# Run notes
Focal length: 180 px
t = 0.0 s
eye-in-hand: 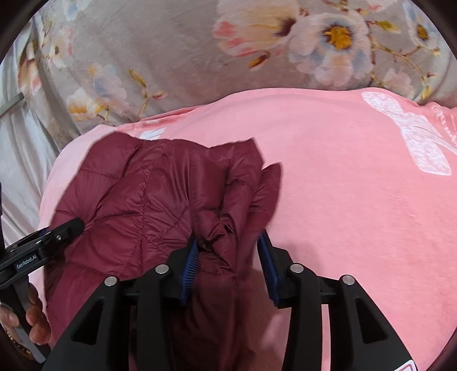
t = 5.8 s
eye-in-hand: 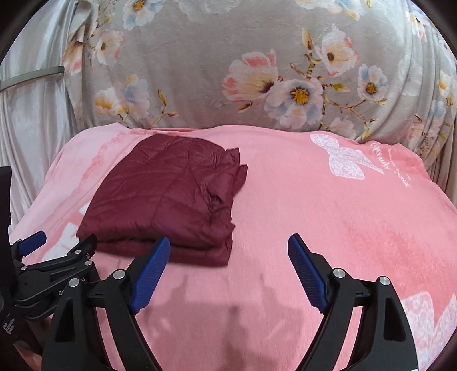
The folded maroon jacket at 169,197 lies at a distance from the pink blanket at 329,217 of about 10 in.
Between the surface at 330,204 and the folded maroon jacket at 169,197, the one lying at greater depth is the surface at 330,204.
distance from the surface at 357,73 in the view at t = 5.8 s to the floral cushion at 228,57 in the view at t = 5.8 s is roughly 18 in
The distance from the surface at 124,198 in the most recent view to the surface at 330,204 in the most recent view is 13 in.
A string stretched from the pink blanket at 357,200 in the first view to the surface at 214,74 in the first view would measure 14 in.
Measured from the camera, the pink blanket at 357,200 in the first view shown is 6 in away.
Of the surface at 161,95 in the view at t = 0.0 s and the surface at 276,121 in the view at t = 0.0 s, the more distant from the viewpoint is the surface at 161,95 in the view at t = 0.0 s.
